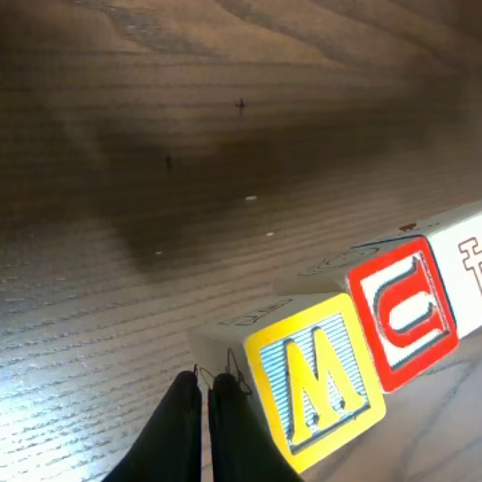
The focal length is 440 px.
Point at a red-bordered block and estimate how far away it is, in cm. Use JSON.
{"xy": [396, 283], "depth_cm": 10.4}
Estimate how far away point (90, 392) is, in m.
0.146
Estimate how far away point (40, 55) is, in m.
0.129
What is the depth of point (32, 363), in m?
0.135
